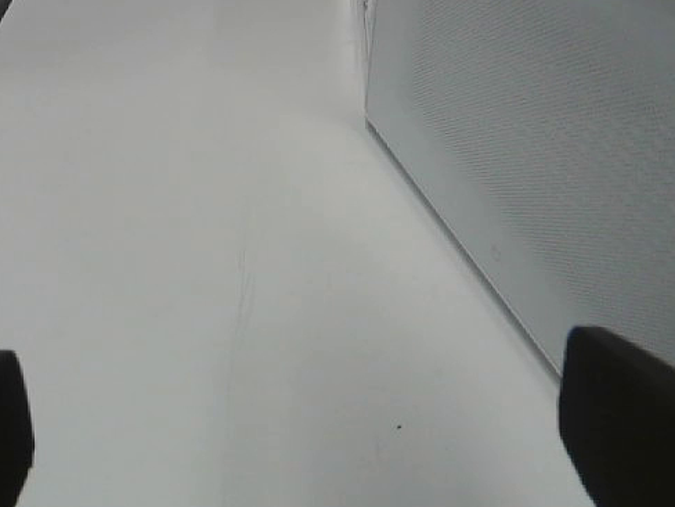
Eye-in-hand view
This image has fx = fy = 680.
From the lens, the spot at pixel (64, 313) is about 0.415 metres away.
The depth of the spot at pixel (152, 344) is 0.405 metres.
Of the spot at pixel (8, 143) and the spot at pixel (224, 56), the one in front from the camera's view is the spot at pixel (8, 143).
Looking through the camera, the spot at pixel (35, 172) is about 0.492 metres away.
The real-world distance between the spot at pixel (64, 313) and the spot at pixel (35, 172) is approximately 0.135 metres.
